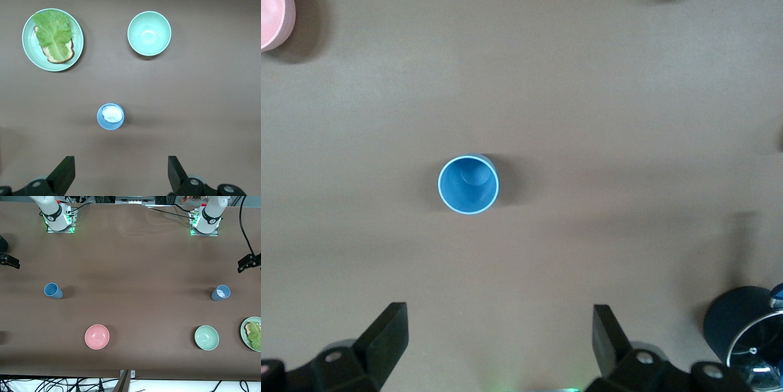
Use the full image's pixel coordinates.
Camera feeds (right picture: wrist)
<question>What's the approach-axis offset to the bright blue cup at (x=469, y=185) from the fingertips? Reply in plain English.</question>
<answer>Something like 355 millimeters.</answer>
<question>does the gripper's pointing line pass within 40 millimeters of the bright blue cup at (x=469, y=185)</question>
<answer>no</answer>
